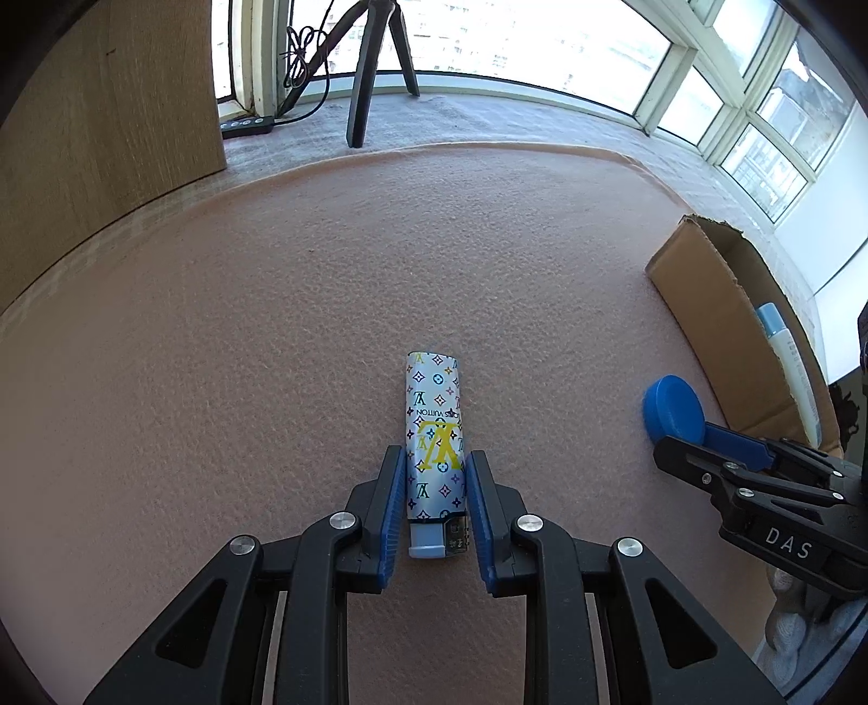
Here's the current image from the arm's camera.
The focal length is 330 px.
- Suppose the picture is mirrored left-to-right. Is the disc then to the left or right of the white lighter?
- Left
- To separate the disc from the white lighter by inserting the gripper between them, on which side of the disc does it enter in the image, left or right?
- Left
